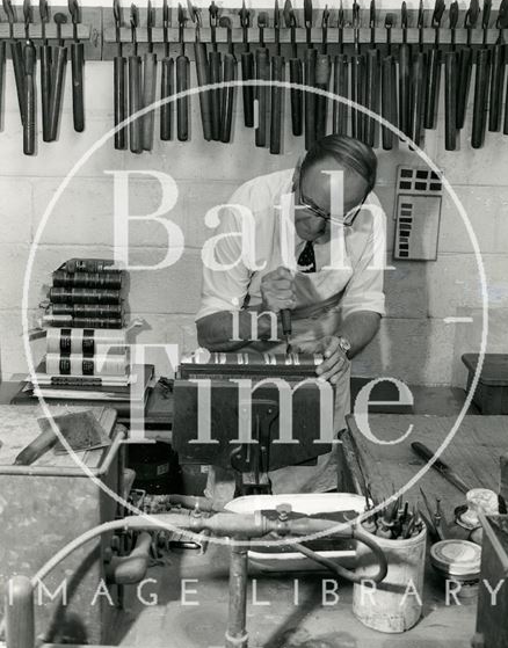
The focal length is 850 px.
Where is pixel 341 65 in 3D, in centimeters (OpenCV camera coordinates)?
(32, -95, 312)

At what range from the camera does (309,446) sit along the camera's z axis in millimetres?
1983

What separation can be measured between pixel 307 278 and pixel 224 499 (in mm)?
853

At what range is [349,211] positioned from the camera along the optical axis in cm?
247

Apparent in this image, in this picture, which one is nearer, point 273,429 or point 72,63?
point 273,429

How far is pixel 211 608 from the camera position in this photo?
4.81ft

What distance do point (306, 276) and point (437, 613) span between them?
1522mm

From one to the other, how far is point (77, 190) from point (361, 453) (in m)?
1.80

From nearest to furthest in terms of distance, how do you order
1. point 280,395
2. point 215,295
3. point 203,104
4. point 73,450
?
point 73,450, point 280,395, point 215,295, point 203,104

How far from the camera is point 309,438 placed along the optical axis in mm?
1957

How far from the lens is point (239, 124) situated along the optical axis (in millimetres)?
3337

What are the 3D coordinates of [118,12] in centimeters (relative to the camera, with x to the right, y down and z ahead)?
(-49, -114, 312)

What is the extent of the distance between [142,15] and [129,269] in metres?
0.97

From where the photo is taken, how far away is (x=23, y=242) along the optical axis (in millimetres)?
3423

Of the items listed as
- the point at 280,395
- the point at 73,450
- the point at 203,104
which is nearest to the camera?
the point at 73,450

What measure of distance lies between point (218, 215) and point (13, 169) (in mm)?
828

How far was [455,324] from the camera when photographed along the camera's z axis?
3528mm

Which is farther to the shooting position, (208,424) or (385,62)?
(385,62)

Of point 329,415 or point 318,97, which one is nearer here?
point 329,415

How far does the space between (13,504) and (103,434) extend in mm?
201

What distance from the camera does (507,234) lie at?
3.45 m

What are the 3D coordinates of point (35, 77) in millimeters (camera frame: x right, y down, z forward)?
(-828, -935, 3227)

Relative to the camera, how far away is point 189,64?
320cm
